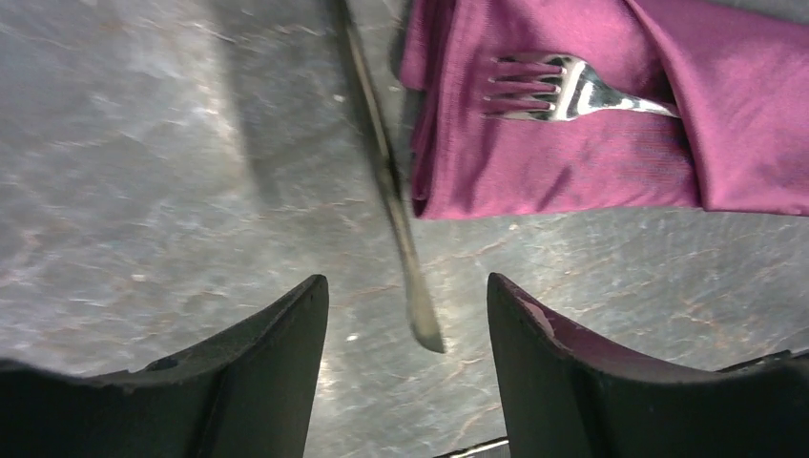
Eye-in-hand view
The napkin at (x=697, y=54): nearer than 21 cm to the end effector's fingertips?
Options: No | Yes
Yes
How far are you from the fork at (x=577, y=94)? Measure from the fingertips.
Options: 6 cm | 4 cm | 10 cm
10 cm
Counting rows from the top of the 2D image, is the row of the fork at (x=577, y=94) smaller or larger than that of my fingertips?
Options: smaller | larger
smaller
